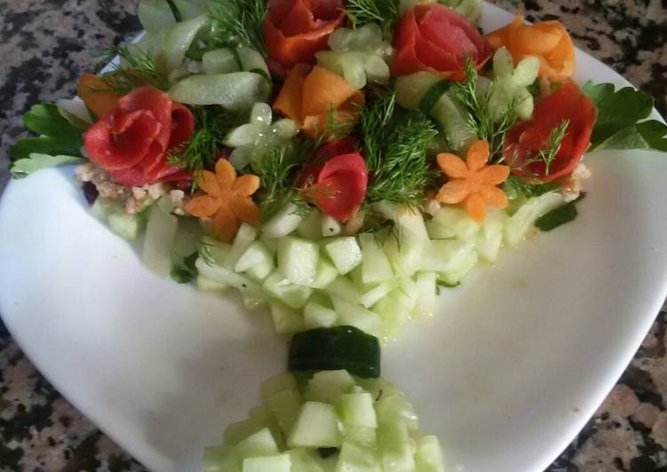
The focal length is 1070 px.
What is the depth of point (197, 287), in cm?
44.6
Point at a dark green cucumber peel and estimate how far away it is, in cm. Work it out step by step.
Location: (336, 351)
Endpoints: (289, 348), (379, 354)
Size in the image = sqrt((379 - 289)^2 + (354 - 348)^2) = 90 px
True size: about 3.4 cm
Depth = focal length * true size / size in the image = 1070 * 3.4 / 90 = 40.4 cm
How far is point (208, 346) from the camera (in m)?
0.43
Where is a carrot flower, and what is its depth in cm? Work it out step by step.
Location: (472, 181)
Endpoints: (447, 153), (496, 208)
Size in the image = sqrt((496 - 447)^2 + (208 - 153)^2) = 74 px
True size: about 2.9 cm
Depth = focal length * true size / size in the image = 1070 * 2.9 / 74 = 41.9 cm
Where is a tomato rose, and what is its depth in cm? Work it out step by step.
Location: (140, 137)
Endpoints: (99, 166), (186, 107)
Size in the image = sqrt((186 - 99)^2 + (166 - 107)^2) = 105 px
True size: about 4.2 cm
Depth = focal length * true size / size in the image = 1070 * 4.2 / 105 = 42.8 cm
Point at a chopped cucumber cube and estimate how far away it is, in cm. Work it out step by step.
Location: (315, 427)
Endpoints: (287, 443), (337, 415)
Size in the image = sqrt((337 - 287)^2 + (443 - 415)^2) = 57 px
True size: about 2.0 cm
Depth = focal length * true size / size in the image = 1070 * 2.0 / 57 = 37.5 cm
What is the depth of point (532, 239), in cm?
44.9
